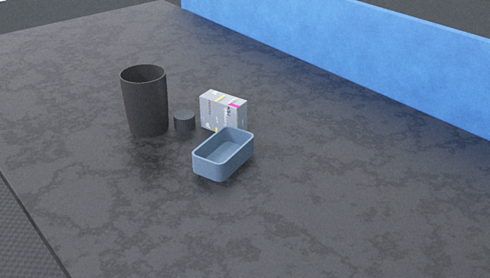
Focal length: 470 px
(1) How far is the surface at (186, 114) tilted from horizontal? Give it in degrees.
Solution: 0
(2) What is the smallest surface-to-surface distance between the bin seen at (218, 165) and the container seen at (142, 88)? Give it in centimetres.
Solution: 11.4
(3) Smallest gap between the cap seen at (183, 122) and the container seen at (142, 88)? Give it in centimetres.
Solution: 0.9
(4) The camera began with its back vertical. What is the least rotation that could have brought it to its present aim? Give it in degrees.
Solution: 33
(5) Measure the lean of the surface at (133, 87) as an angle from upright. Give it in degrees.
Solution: 0
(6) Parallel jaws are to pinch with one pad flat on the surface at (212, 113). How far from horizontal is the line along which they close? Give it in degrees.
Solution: 0
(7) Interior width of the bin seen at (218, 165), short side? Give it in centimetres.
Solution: 5.9
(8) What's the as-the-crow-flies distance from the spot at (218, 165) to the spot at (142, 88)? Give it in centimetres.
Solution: 20.4
